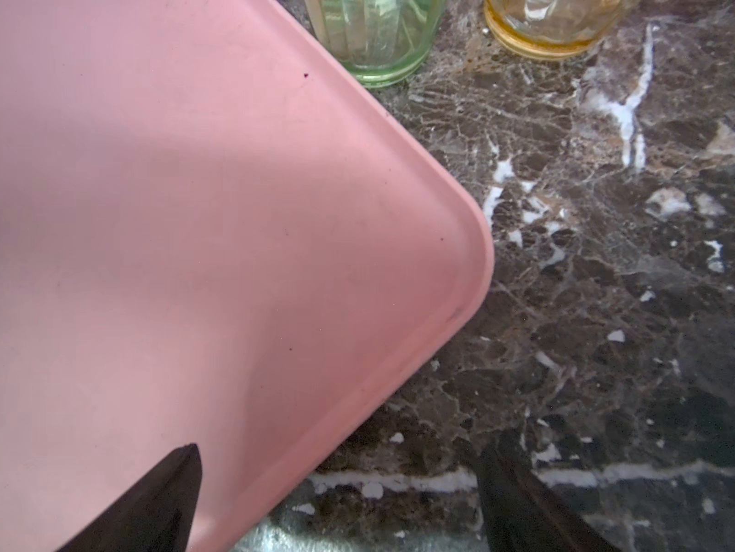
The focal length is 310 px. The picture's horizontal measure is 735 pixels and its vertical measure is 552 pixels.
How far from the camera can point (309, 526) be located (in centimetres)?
11.7

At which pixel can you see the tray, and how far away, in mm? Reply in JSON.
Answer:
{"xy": [186, 239], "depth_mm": 142}

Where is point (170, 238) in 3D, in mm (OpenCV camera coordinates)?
(-96, -17, 142)

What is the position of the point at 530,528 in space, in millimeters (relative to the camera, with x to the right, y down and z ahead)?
(35, 51, 70)

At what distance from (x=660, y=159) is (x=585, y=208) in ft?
0.13

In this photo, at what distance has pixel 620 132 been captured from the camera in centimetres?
15.2

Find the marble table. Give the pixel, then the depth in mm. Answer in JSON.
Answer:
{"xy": [615, 286], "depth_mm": 137}

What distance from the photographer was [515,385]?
128 millimetres

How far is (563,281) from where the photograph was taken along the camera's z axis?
0.14 meters

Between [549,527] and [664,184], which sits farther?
[664,184]

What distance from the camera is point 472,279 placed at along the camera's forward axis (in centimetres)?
13.2

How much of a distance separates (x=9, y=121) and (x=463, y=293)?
0.26 m

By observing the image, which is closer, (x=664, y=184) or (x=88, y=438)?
(x=88, y=438)

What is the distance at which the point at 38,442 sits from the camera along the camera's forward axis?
12.2 cm

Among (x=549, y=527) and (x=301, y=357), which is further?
(x=301, y=357)

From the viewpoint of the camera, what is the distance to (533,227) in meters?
0.14

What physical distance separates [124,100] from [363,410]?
19.3 cm

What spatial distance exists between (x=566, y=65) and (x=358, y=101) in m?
0.10

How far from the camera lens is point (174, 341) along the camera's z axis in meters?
0.13
